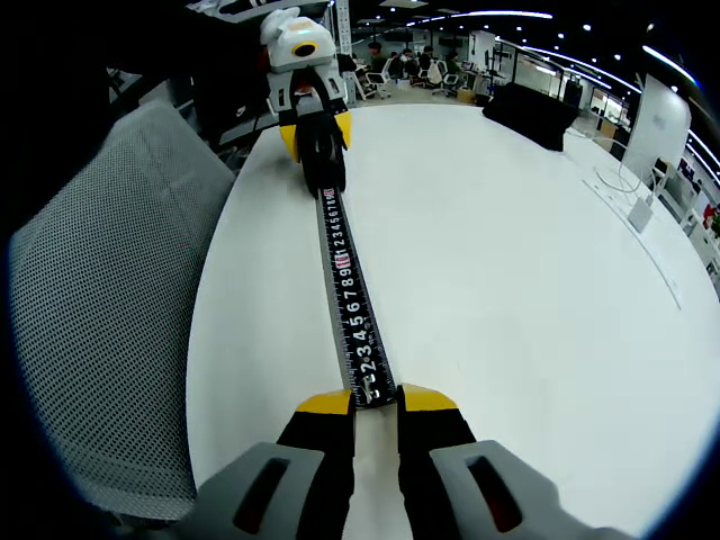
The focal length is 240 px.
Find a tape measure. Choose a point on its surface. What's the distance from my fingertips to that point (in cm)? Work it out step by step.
Where the fingertips would meet: at (376, 385), depth ≈ 12.5 cm
Tape measure: at (368, 376), depth ≈ 12.3 cm
Forward = object depth - fingertip depth = 12.3 - 12.5 = -0.2 cm
Right of the fingertips ≈ -0.4 cm
Down from the fingertips ≈ -0.7 cm
Distance = sqrt(forward^2 + right^2 + down^2) = sqrt((-0.2)^2 + (-0.4)^2 + (-0.7)^2) = 0.8 cm
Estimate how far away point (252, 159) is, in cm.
35.5
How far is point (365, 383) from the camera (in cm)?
12.0
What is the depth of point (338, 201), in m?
0.22
